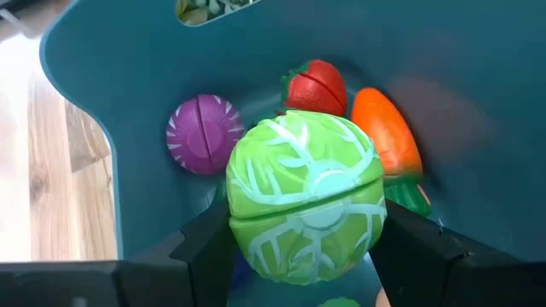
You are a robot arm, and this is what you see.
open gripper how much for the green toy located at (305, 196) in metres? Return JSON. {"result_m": 0.043}
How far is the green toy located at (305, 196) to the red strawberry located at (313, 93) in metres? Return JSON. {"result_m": 0.122}
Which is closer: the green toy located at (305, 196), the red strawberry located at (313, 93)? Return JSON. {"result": "green toy"}
